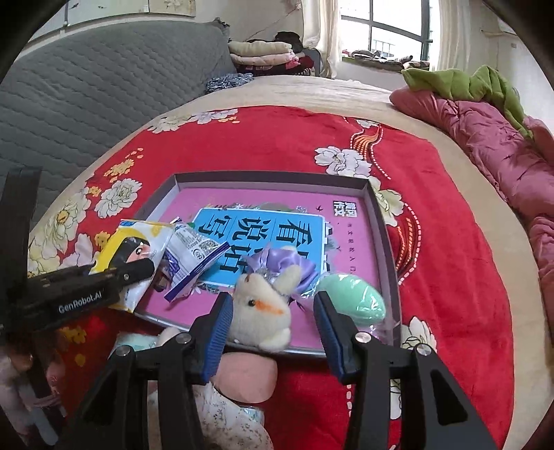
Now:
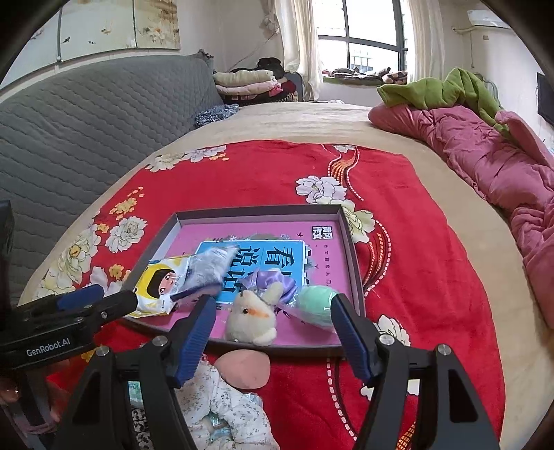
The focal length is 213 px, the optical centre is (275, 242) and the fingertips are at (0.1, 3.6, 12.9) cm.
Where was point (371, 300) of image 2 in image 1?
[403, 297]
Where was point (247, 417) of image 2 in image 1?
[246, 444]
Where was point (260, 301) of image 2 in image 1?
[271, 291]
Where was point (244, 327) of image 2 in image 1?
[249, 326]
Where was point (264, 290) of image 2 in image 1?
[276, 275]
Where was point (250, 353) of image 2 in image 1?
[253, 358]
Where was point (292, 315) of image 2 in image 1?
[307, 308]
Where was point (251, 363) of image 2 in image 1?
[254, 373]
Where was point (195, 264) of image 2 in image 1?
[191, 234]
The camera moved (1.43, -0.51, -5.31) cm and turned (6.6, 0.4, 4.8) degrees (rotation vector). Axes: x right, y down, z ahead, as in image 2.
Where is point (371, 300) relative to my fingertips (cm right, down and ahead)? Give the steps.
Match in image 1: (403, 297)
Lens distortion: too large to triangulate
Depth ≈ 22.0 cm
Right of the camera ≈ 11.1 cm
Down from the camera ≈ 6.7 cm
From the fingertips = (right, down, depth) - fingertips = (11.1, 6.7, 22.0) - (0.1, 3.6, 12.9) = (11.0, 3.1, 9.1) cm
Between the fingers? no
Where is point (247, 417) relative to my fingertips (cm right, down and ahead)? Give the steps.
Match in image 1: (246, 444)
Lens distortion: too large to triangulate
Depth ≈ 12.0 cm
Right of the camera ≈ -2.1 cm
Down from the camera ≈ 13.4 cm
From the fingertips = (right, down, depth) - fingertips = (-2.1, 13.4, 12.0) - (0.1, 3.6, 12.9) = (-2.2, 9.8, -0.9) cm
Between the fingers? no
